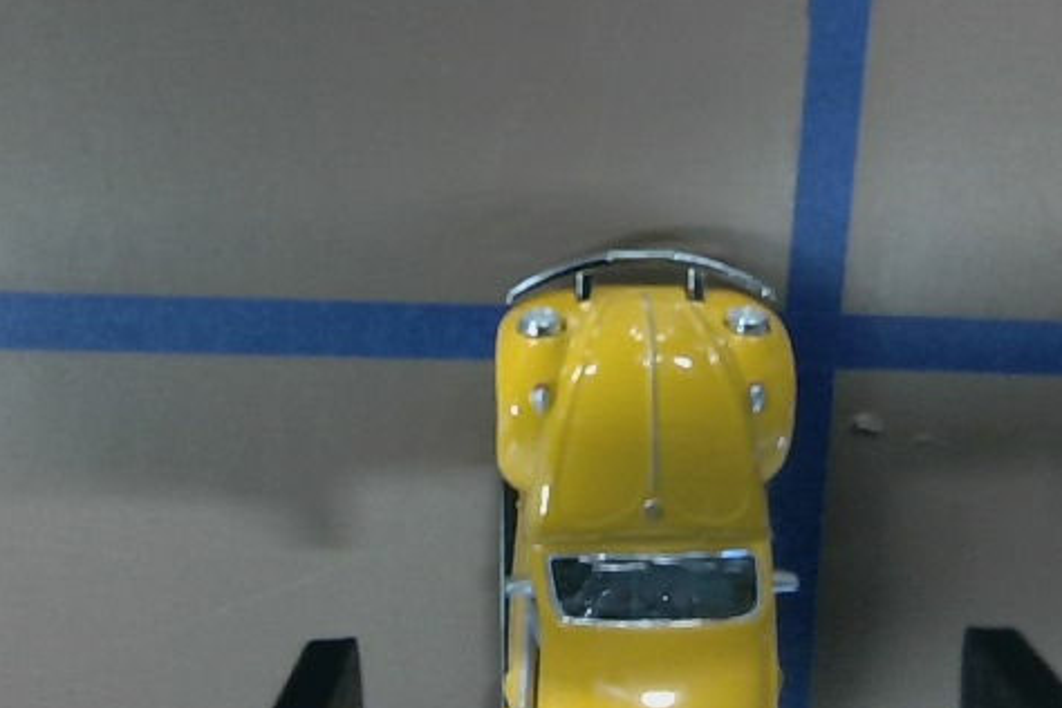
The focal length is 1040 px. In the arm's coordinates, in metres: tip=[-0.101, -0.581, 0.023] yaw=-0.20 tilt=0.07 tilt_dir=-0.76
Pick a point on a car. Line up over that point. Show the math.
Car: pixel (644, 388)
Spot straight below the gripper: (653, 670)
Gap right in the picture ≈ 0.000 m
Gap up in the picture ≈ 0.044 m
Picture right, in the arm's axes = (cos(yaw), sin(yaw)) = (cos(-0.20), sin(-0.20)) = (0.980, -0.199)
Picture up, in the arm's axes = (-sin(yaw), cos(yaw)) = (0.199, 0.980)
Move = gap right × picture right + gap up × picture up = 0.000 × (0.980, -0.199) + 0.044 × (0.199, 0.980) = (0.009, 0.043) m
Goal = tip + move = (-0.101, -0.581) + (0.009, 0.043) = (-0.092, -0.538) m
Length of the move = √(0.009² + 0.043²) = 0.044 m
Lined up before the move (within 0.02 m)? 0.044 ≥ 0.02, so no
